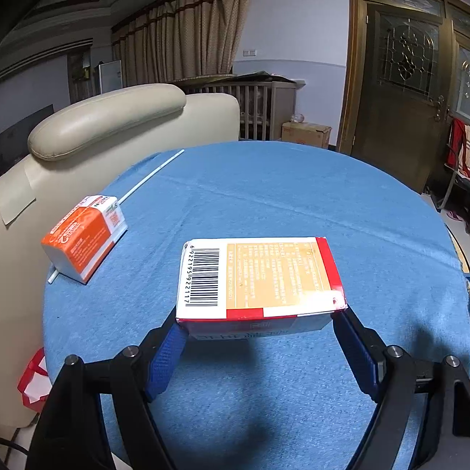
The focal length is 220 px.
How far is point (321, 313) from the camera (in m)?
0.098
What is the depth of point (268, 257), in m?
0.113
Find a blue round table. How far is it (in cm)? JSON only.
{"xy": [297, 202], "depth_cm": 40.7}
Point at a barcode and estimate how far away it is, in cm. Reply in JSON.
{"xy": [204, 277], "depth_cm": 10.4}
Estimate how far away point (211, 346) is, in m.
0.203
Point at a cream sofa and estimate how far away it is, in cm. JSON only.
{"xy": [105, 119], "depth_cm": 37.9}
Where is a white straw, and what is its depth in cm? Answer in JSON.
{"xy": [149, 176], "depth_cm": 49.2}
